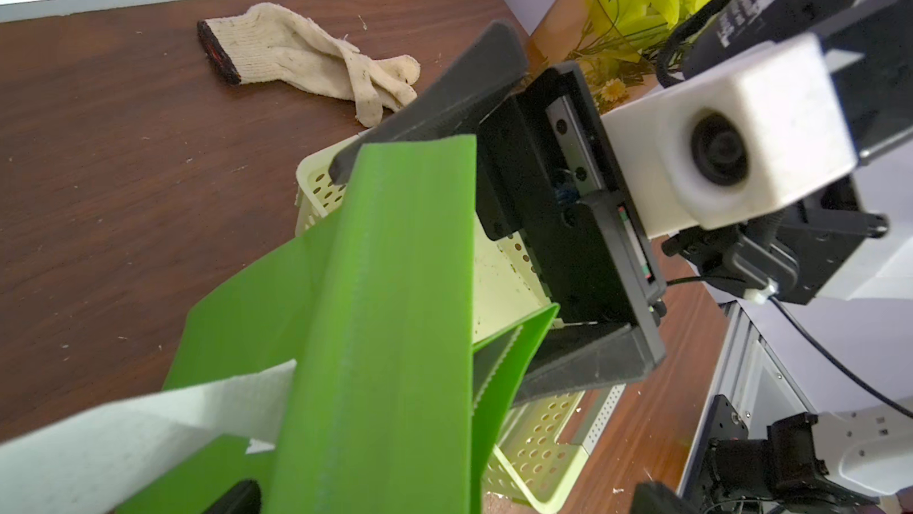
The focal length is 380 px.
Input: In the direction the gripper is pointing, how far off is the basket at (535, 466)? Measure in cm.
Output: Approximately 15.4 cm.
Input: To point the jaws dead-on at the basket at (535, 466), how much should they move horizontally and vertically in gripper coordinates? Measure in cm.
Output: 7.8 cm right, 19.3 cm down.
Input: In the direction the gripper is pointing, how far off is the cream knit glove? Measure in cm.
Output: Approximately 35.5 cm.
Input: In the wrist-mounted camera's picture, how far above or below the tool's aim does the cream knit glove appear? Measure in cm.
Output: 10.2 cm up.
